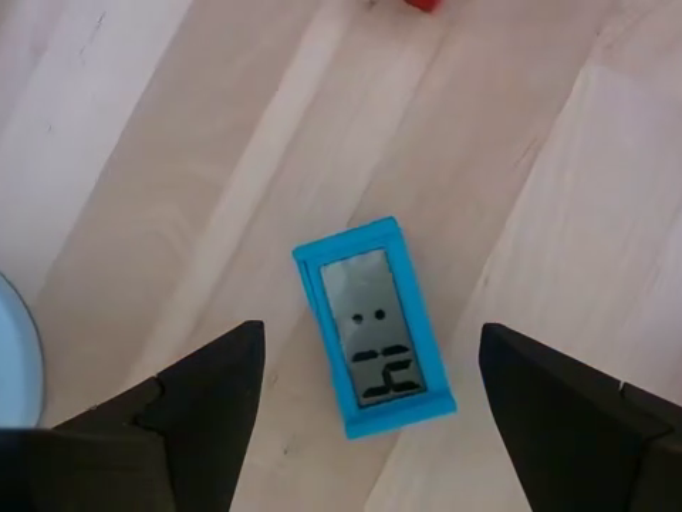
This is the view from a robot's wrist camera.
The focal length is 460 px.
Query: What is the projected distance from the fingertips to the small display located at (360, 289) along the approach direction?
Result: 0.04 m
